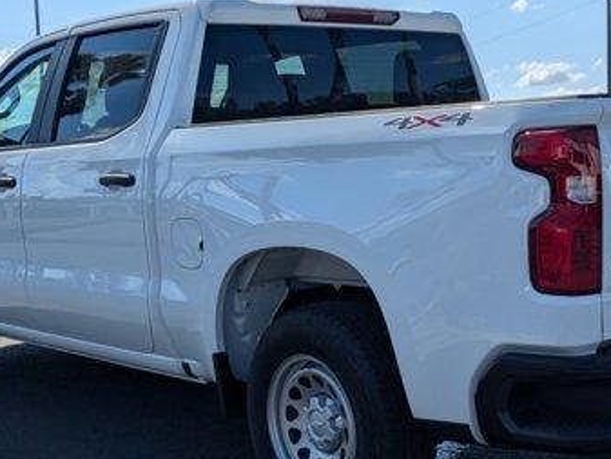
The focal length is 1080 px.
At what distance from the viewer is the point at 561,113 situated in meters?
3.07

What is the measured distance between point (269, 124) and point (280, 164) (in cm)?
19

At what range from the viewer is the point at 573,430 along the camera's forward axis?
3.14 m

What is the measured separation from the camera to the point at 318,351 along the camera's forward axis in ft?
12.5

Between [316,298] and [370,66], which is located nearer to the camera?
[316,298]

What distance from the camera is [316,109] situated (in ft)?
16.5

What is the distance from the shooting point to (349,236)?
3611mm

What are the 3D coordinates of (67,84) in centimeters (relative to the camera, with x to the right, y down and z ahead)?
(-115, -70, 538)

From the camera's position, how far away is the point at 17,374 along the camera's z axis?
6986 mm

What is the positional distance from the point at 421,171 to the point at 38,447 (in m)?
2.88

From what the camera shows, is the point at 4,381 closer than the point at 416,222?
No

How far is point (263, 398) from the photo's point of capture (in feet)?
13.5

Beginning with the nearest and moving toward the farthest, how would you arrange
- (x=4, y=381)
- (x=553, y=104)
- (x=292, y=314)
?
(x=553, y=104) → (x=292, y=314) → (x=4, y=381)

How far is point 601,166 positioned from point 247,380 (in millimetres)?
1748

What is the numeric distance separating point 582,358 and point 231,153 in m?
1.63

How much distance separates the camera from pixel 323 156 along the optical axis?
12.2 ft

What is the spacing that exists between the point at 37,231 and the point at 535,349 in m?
2.95

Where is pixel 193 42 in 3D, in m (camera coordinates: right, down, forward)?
(-0.48, -0.79, 4.68)

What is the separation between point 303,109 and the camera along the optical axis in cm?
499

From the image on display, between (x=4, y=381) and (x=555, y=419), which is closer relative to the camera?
(x=555, y=419)

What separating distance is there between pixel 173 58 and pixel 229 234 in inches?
39.2

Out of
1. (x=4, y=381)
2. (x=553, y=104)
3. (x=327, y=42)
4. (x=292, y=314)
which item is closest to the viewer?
(x=553, y=104)

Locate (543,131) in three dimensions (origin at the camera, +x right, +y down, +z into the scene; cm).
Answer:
(68, -28, 307)
